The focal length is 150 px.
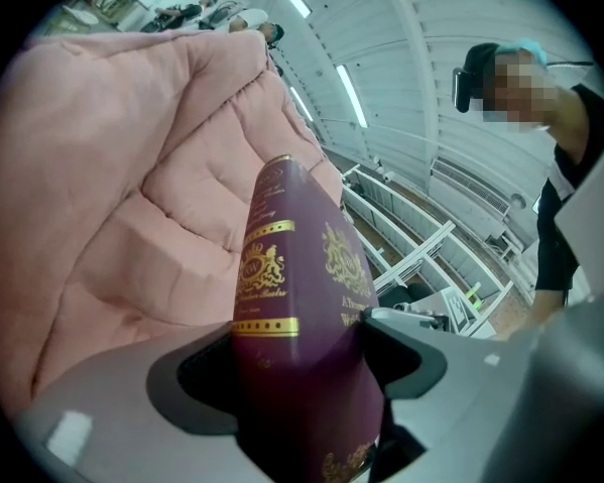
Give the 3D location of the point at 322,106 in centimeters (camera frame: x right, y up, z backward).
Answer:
(58.4, 401.3, -366.4)

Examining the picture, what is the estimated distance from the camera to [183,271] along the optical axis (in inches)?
8.71

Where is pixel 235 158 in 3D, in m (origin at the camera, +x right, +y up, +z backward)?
(-0.170, 0.213, -0.348)

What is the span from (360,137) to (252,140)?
13.372 feet

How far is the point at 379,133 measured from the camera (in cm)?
267.0

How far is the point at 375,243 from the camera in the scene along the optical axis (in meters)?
2.445

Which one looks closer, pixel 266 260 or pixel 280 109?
pixel 266 260

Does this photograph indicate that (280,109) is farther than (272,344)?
Yes

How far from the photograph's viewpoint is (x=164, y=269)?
19.1 cm

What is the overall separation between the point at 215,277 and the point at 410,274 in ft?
7.827

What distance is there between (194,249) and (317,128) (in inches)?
226.91

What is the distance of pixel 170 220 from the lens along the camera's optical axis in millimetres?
239

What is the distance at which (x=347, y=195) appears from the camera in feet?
9.084

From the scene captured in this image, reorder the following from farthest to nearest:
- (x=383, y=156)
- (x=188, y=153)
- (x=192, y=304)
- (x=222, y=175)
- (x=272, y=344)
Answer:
1. (x=383, y=156)
2. (x=222, y=175)
3. (x=188, y=153)
4. (x=192, y=304)
5. (x=272, y=344)

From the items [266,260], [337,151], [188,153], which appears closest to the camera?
[266,260]

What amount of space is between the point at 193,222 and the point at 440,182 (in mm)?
2924

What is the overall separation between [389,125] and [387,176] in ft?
3.624

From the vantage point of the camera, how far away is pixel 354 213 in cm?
299.4

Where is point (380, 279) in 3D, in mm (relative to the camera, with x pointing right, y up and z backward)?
(874, -424, -1554)

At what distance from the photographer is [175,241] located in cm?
23.1

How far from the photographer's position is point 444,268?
1700 mm

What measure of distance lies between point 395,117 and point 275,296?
10.999 feet

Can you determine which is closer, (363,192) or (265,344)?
(265,344)
